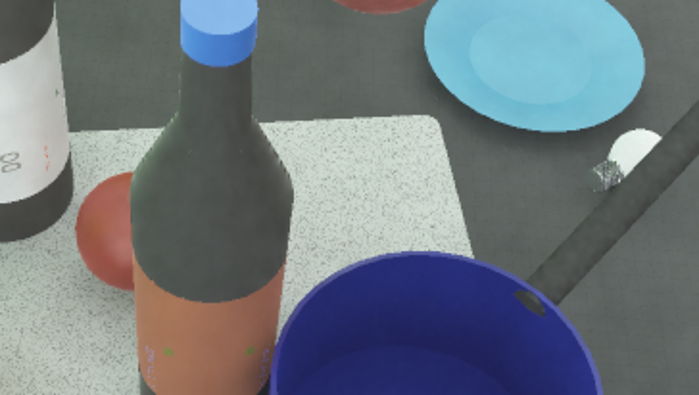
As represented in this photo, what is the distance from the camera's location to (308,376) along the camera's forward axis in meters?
0.722

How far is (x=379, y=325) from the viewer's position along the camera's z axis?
722mm

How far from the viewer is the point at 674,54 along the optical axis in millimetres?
931

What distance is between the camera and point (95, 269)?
718mm

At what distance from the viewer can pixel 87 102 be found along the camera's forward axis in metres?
0.840

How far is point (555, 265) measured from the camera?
676 millimetres

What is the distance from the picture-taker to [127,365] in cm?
71.8

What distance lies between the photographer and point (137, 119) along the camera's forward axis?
2.742ft

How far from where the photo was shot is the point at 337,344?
71.8 cm
